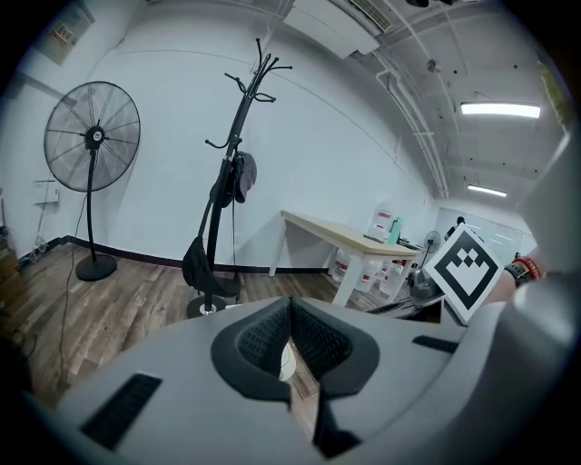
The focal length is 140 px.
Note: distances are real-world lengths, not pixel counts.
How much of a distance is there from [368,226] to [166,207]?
8.950ft

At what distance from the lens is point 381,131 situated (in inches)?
69.80

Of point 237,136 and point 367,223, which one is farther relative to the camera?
point 367,223

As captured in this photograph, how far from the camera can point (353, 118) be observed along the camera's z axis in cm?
149.7

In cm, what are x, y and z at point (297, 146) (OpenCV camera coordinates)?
(8.2, -88.8, 132.0)

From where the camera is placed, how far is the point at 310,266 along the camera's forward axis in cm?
186.2

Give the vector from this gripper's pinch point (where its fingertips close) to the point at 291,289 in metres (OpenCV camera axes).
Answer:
(0.017, 0.581, 1.314)

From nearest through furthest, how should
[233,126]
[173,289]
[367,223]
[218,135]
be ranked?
[233,126] < [173,289] < [218,135] < [367,223]

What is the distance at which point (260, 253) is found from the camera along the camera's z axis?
1485 millimetres

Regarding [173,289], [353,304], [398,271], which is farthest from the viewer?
[398,271]

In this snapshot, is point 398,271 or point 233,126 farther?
point 398,271

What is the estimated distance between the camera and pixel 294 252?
167.3 centimetres

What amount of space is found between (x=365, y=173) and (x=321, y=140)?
892mm

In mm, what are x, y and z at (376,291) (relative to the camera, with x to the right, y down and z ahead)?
(1296, 916, 1765)

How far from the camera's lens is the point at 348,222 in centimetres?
193.2

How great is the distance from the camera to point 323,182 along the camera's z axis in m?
1.566

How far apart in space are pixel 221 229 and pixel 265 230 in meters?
0.439

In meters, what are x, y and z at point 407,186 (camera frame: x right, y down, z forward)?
(2.693, -1.015, 2.517)

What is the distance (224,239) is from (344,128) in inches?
77.58

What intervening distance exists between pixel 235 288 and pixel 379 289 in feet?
7.067

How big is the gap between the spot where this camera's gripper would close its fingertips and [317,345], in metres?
0.046

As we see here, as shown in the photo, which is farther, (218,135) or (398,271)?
(398,271)

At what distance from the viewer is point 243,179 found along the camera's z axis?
28.21 inches

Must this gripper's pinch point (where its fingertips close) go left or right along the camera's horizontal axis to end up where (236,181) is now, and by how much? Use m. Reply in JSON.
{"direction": "left", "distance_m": 0.298}

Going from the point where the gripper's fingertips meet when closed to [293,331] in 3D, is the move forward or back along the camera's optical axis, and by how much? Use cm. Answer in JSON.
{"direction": "back", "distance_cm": 2.0}

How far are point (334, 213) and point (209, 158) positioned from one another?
155.5 centimetres

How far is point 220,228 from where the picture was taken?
123.4 cm
